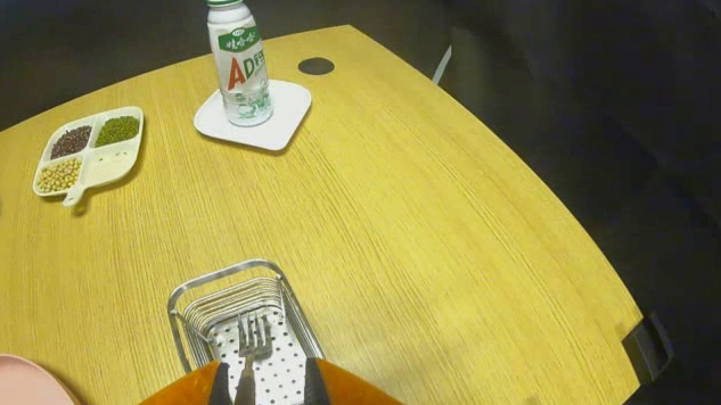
Does this frame include the light wooden table? (Y/N)
Y
Find the bottle and give the pixel.
238,57
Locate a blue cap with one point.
I don't see a blue cap.
Give a pixel on the pink plate, and its distance along the optical axis in centimeters.
6,399, 17 cm
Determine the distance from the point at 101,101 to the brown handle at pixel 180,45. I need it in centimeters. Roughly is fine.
This image doesn't seem to have a brown handle in it.
Based on this photo, what's the distance between the point at 221,48 and the point at 50,32 in centimeters? Roughly is fine.
34 cm
